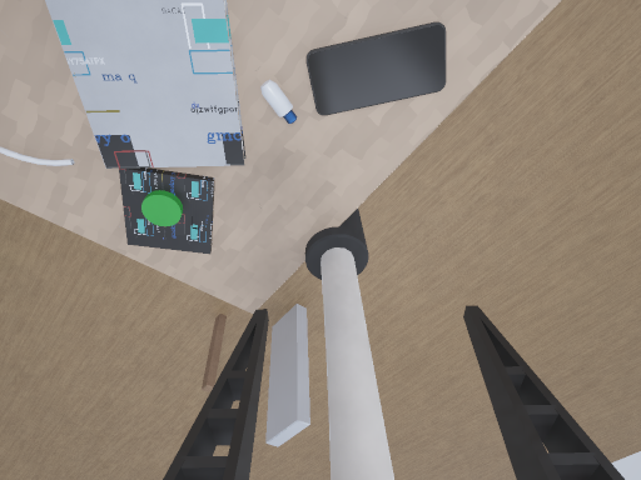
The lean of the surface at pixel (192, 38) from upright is 90 degrees.
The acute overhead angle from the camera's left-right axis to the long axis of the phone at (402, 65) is 11 degrees.
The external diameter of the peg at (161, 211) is 48 millimetres.
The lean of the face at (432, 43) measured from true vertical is 90 degrees.
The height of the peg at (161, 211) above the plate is 11 millimetres.
